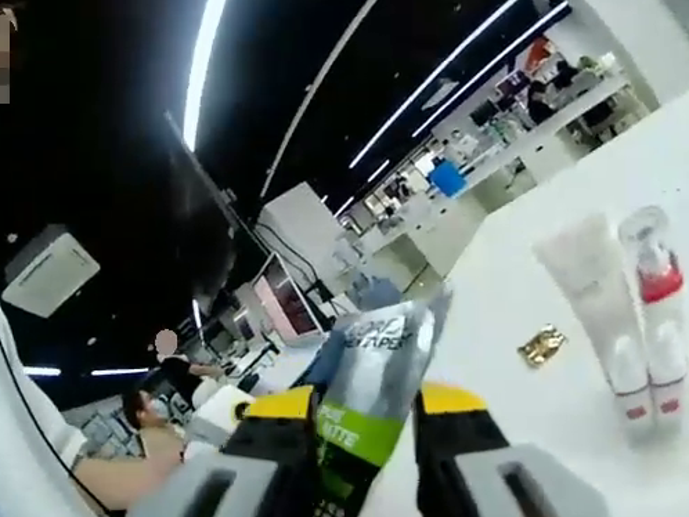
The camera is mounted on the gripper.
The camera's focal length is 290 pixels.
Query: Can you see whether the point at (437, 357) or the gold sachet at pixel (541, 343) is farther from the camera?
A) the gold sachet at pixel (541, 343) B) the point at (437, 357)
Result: B)
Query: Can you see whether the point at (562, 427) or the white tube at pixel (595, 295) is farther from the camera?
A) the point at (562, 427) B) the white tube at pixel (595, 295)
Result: A)
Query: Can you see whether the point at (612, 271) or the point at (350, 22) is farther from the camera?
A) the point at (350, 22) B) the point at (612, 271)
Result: A)
